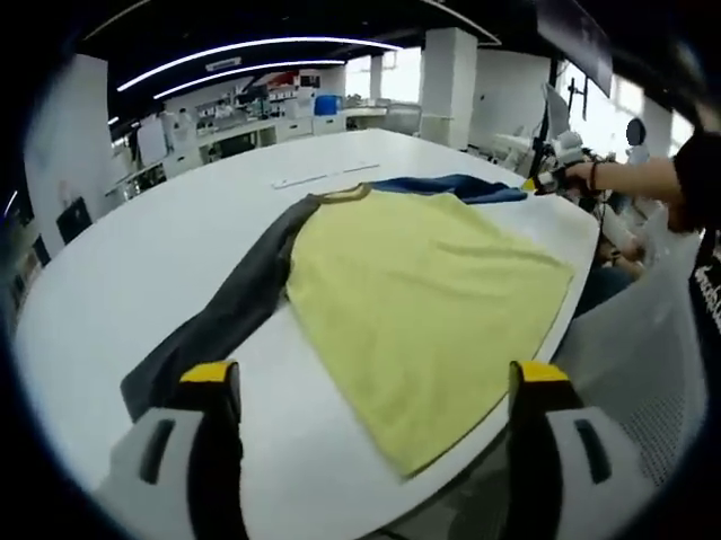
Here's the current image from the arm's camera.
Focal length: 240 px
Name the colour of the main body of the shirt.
Pale yellow
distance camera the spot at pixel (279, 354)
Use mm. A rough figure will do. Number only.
208
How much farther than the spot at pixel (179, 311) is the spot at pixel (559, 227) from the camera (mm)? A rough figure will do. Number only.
150
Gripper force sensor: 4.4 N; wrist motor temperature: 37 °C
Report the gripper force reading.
The gripper force sensor reads 4.4 N.
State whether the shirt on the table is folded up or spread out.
Spread out
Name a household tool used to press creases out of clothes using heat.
An iron
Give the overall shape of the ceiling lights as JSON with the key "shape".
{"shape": "long thin strips"}
